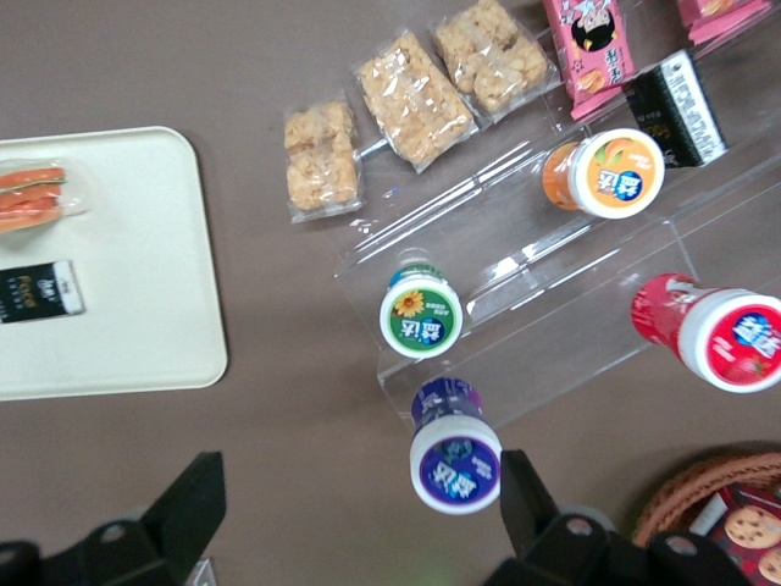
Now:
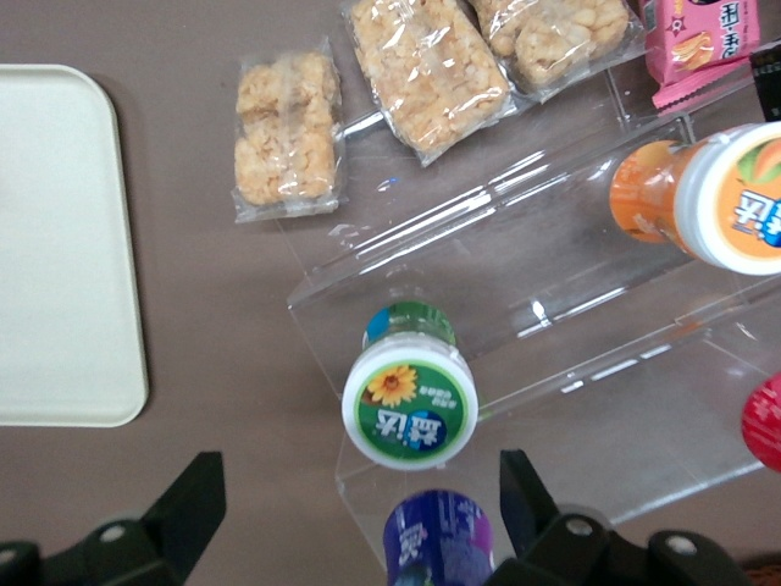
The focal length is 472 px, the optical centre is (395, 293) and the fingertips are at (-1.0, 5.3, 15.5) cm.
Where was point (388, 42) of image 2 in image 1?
[386, 90]
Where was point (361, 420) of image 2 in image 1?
[392, 328]
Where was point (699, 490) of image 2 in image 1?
[612, 364]
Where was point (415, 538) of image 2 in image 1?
[431, 399]
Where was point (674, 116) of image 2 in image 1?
[580, 125]
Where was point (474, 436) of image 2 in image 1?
[462, 340]
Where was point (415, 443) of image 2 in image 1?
[426, 340]
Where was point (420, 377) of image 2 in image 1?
[425, 297]
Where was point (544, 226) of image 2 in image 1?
[502, 206]
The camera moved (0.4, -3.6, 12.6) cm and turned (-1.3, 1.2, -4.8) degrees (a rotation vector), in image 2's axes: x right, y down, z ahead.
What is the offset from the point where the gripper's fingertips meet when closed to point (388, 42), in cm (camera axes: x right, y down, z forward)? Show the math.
Match in image 1: (386, 90)
Lens distortion: small
Without the rotation = (386, 90) rotated by (1.3, -1.2, 4.8) degrees = (394, 77)
Shift in y = 77 - 42 = 35 px
Pixels from centre = 77 - 293 = -216 px
Depth = (focal length * move down - pixels from centre * move ahead) / shift = (472 * (-3.6) - (-216) * 12.6) / 35 = (-1699.2 - (-2721.6)) / 35 = 1022.4 / 35 = 29.2 cm
Right of the camera ~ -0.4 cm
Down from the camera ~ -15.8 cm
From the fingertips = (right, down, depth) - fingertips = (-0.4, -15.8, 29.2) - (-1.0, 5.3, 15.5) = (0.6, -21.1, 13.7) cm
Between the fingers? no
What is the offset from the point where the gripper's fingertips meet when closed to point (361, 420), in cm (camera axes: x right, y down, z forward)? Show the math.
Match in image 1: (392, 328)
Lens distortion: small
Without the rotation = (392, 328) rotated by (1.3, -1.2, 4.8) degrees = (380, 316)
Shift in y = 316 - 420 = -104 px
Pixels from centre = 316 - 293 = 23 px
Depth = (focal length * move down - pixels from centre * move ahead) / shift = (472 * (-3.6) - 23 * 12.6) / (-104) = (-1699.2 - 289.8) / (-104) = -1989 / (-104) = 19.1 cm
Right of the camera = (x - centre x) * depth / focal length = (361 - 395) * 19.1 / 472 = -1.4 cm
Down from the camera = (y - centre y) * depth / focal length = (420 - 293) * 19.1 / 472 = 5.1 cm
From the fingertips = (right, down, depth) - fingertips = (-1.4, 5.1, 19.1) - (-1.0, 5.3, 15.5) = (-0.4, -0.2, 3.6) cm
Between the fingers? no
